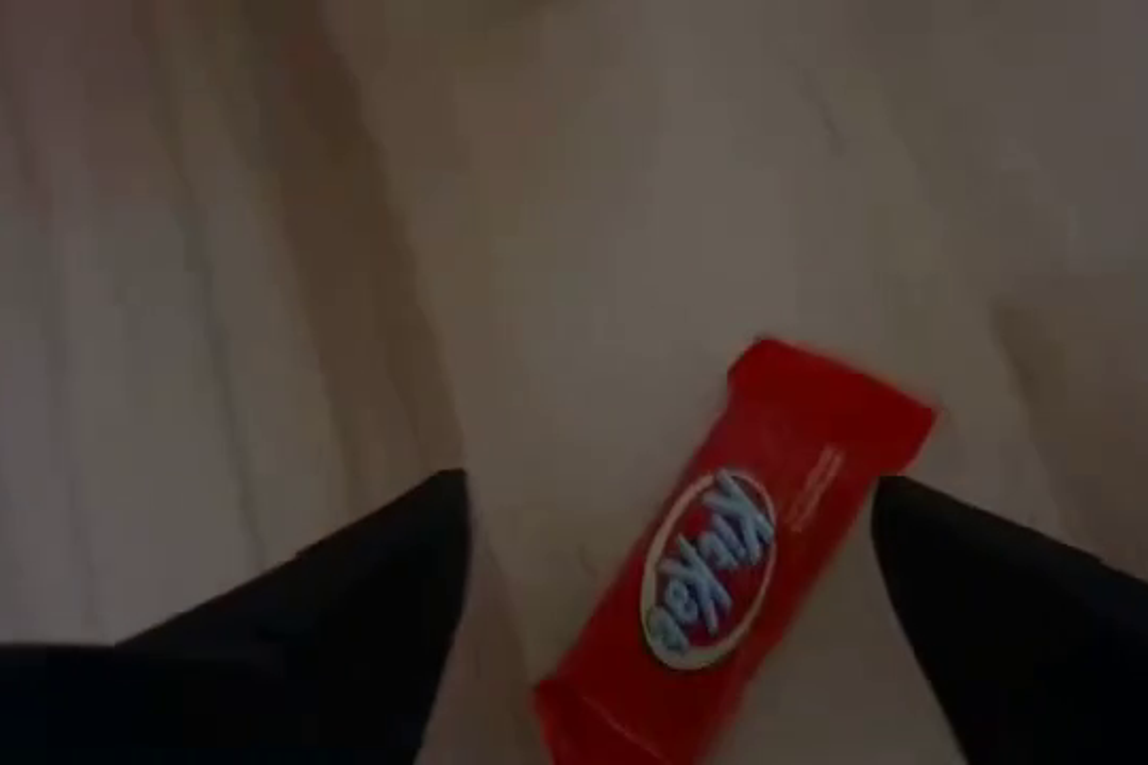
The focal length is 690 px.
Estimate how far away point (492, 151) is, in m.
0.156
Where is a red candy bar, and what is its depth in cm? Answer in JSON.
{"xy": [821, 428], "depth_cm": 12.8}
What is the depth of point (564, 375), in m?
0.144
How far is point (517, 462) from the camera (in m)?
0.142
